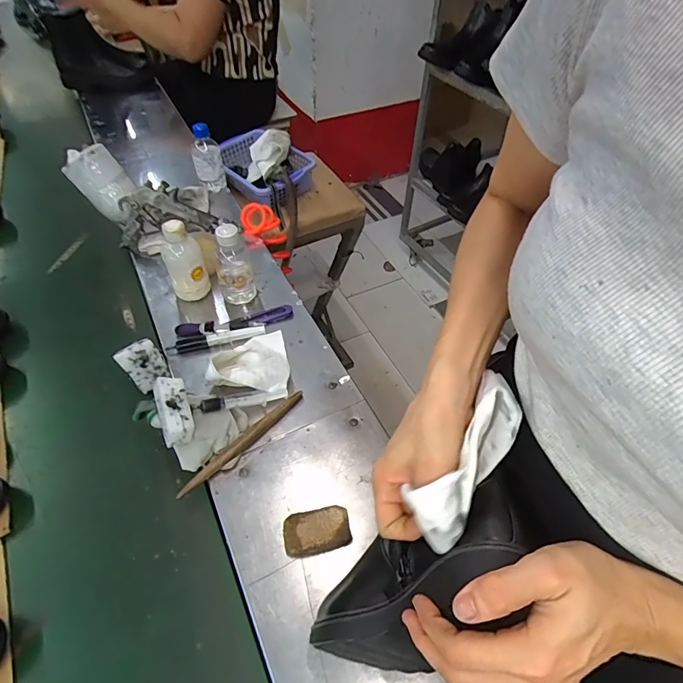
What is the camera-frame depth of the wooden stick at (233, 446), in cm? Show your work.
Opposite edges: (176, 497), (302, 394)
Actual span across the line of sight ≈ 20.8 cm
Apparent span = √((302 − 176)² + (497 − 394)²) = 163 px
Focal length ≈ 420 px
Distance = focal length × actual span / apparent span = 420 × 20.8 / 163 = 53.6 cm
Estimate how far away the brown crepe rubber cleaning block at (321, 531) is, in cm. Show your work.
Opposite edges: (283, 539), (349, 525)
Actual span across the line of sight ≈ 7.6 cm
Apparent span = √((349 − 283)² + (539 − 525)²) = 67 px
Distance = focal length × actual span / apparent span = 420 × 7.6 / 67 = 47.6 cm
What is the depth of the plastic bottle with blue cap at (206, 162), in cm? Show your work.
Opposite edges: (199, 122), (214, 193)
Actual span across the line of sight ≈ 15.0 cm
Apparent span = √((214 − 199)² + (193 − 122)²) = 73 px
Distance = focal length × actual span / apparent span = 420 × 15.0 / 73 = 86.3 cm
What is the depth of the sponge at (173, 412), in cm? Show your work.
Opposite edges: (166, 377), (181, 444)
Actual span across the line of sight ≈ 8.3 cm
Apparent span = √((181 − 166)² + (444 − 377)²) = 69 px
Distance = focal length × actual span / apparent span = 420 × 8.3 / 69 = 50.5 cm
